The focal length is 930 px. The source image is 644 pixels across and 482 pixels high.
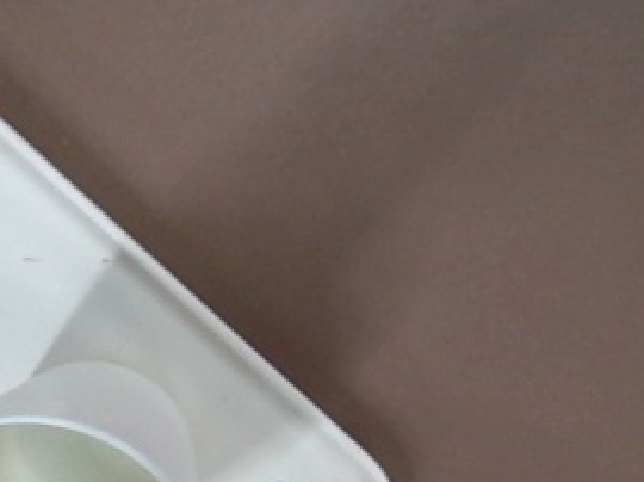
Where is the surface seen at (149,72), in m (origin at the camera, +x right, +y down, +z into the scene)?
(-0.048, -0.046, 0.263)

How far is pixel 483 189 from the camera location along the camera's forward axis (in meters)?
0.273

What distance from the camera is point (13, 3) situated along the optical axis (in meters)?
0.258

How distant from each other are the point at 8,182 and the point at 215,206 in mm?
58

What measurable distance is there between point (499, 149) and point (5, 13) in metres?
0.143

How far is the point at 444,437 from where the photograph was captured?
0.283m

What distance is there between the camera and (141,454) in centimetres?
19.1

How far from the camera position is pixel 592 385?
0.929ft

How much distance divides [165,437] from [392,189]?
0.096 meters

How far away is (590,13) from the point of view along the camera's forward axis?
0.267 m

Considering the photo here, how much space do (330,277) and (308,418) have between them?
0.043 meters

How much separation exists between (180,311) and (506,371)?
0.101 meters

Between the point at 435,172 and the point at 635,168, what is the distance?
6.0cm

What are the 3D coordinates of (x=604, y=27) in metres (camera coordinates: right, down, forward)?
(0.081, -0.060, 0.268)

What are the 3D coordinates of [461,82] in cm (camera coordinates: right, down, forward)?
(4.0, -4.5, 26.8)

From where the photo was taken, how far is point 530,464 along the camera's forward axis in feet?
0.938

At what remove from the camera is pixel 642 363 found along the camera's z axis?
0.929 ft

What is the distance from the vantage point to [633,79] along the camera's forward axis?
0.889ft
